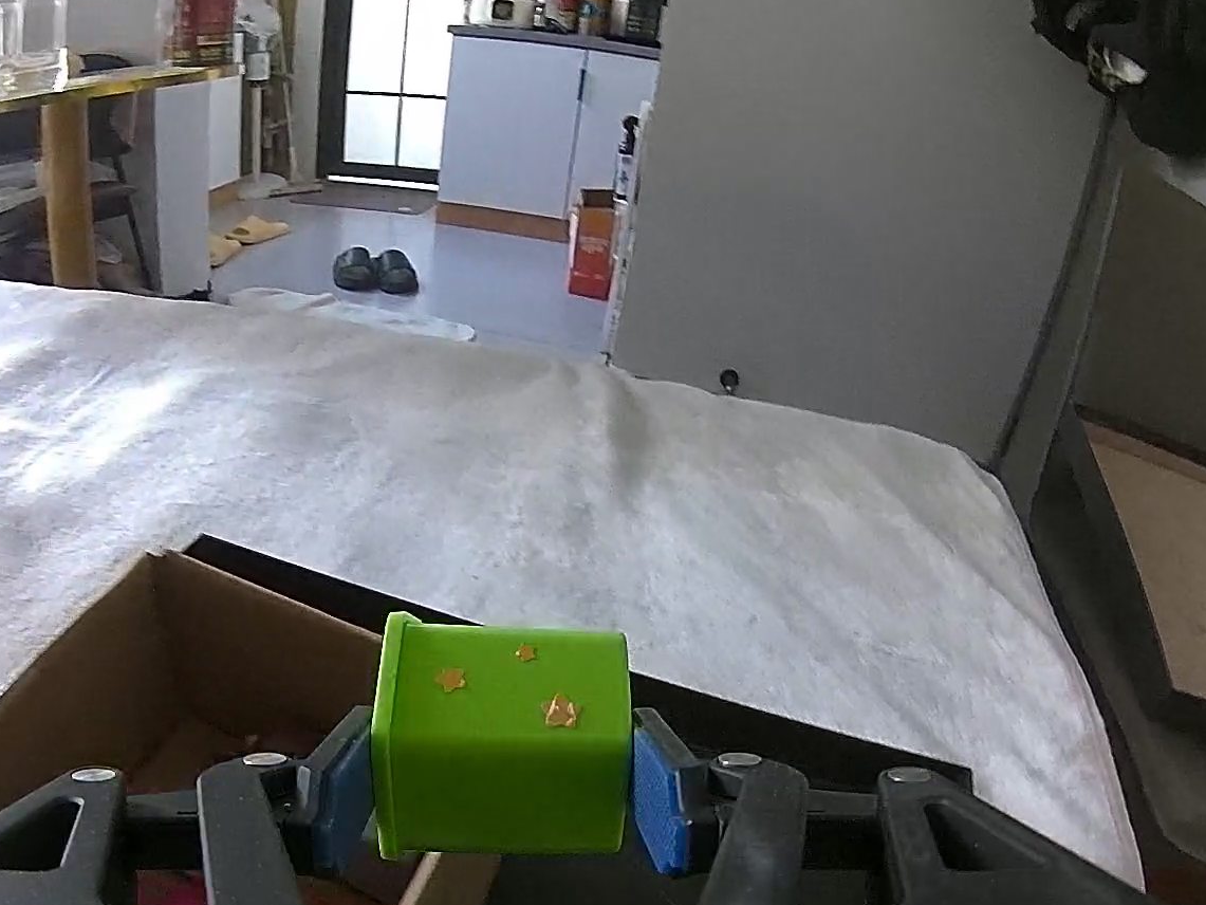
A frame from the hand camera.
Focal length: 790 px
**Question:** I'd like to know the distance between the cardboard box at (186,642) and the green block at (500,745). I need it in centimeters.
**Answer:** 19.4 cm

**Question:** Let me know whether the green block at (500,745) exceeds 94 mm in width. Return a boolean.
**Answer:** False

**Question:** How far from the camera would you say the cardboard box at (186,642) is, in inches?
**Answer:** 10.7 in

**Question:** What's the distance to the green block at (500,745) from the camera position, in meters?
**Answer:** 0.116 m

